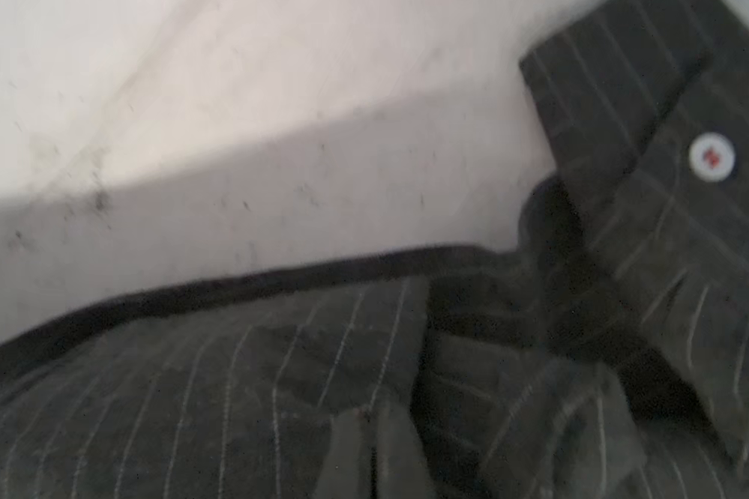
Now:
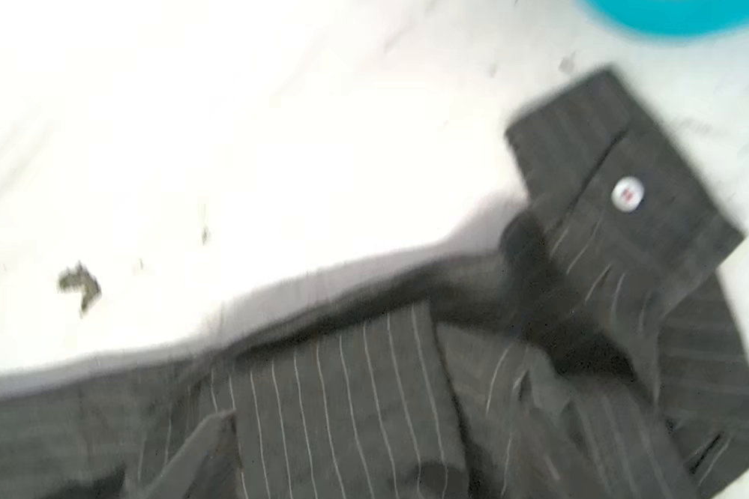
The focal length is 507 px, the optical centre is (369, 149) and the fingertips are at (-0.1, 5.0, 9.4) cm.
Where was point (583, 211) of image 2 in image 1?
[643, 184]
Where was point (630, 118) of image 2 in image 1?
[717, 38]
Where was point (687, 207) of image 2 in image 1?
out of view
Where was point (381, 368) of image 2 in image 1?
[335, 377]
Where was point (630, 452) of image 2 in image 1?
out of view
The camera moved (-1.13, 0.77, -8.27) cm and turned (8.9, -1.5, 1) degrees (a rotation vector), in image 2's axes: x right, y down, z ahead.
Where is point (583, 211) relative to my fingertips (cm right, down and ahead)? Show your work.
Same point in image 1: (643, 184)
Lens distortion: small
Without the rotation = (643, 184) rotated by (-8.9, 1.5, -1) degrees = (668, 261)
Disparity in x = 668 − 583 = 85 px
Pixels from centre = 668 − 369 = 299 px
Depth = (focal length × move right − pixels from centre × move ahead) ÷ disparity = (507 × (-1.13) − 299 × (-8.27)) ÷ 85 = (-572.91 − (-2472.73)) ÷ 85 = 1899.82 ÷ 85 = 22.4 cm
Right of the camera = (x − centre x) × depth ÷ focal length = (583 − 369) × 22.4 ÷ 507 = 9.5 cm
Down from the camera = (y − centre y) × depth ÷ focal length = (211 − 149) × 22.4 ÷ 507 = 2.7 cm
Offset = (right, down, depth) − fingertips = (9.5, 2.7, 22.4) − (-0.1, 5.0, 9.4) = (9.6, -2.3, 13.0) cm
Between the fingers? no
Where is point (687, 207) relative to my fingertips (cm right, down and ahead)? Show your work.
Same point in image 1: out of view, so can't triangulate
Estimated depth ≈ 22.1 cm
Right of the camera = (x − centre x) × depth ÷ focal length = (687 − 369) × 22.1 ÷ 507 = 13.9 cm
Down from the camera = (y − centre y) × depth ÷ focal length = (207 − 149) × 22.1 ÷ 507 = 2.5 cm
Offset = (right, down, depth) − fingertips = (13.9, 2.5, 22.1) − (-0.1, 5.0, 9.4) = (14.0, -2.5, 12.7) cm
Between the fingers? no
